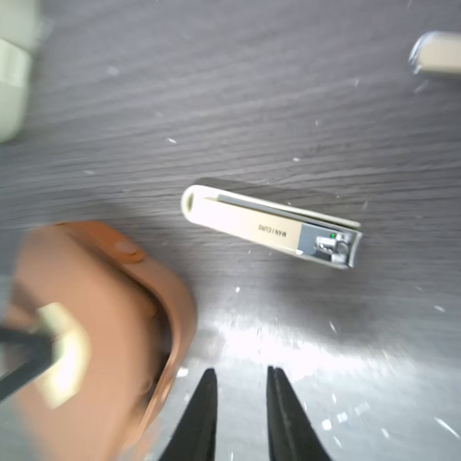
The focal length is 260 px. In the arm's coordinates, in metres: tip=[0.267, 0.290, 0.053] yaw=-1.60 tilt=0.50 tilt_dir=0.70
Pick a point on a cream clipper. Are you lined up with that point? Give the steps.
Cream clipper: at (267, 228)
Where the gripper would land: (282, 327)
Offset right in the picture ≈ -0.004 m
Offset up in the picture ≈ 0.049 m
Picture right, in the arm's axes = (cos(yaw), sin(yaw)) = (cos(-1.60), sin(-1.60)) = (-0.029, -1.000)
Picture up, in the arm's axes = (-sin(yaw), cos(yaw)) = (1.000, -0.029)
Move = offset right × picture right + offset up × picture up = -0.004 × (-0.029, -1.000) + 0.049 × (1.000, -0.029) = (0.049, 0.003) m
Target = tip + move = (0.267, 0.290) + (0.049, 0.003) = (0.316, 0.293) m
Length of the move = √(0.049² + 0.003²) = 0.049 m
Lined up (within 0.02 m)? 0.049 ≥ 0.02, so no
